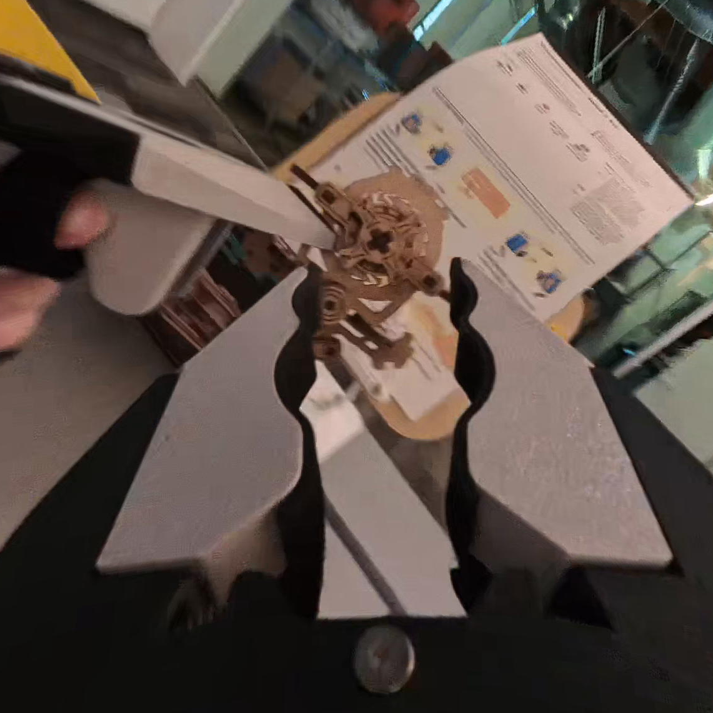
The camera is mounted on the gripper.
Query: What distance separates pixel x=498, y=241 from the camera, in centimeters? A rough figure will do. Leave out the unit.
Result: 50
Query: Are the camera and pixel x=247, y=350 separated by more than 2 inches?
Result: yes
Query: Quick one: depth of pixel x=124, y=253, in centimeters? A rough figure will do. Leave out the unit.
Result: 16
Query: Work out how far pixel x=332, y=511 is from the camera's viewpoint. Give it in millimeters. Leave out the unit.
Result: 570
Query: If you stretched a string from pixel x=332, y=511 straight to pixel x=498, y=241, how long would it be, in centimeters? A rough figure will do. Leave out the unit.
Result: 34
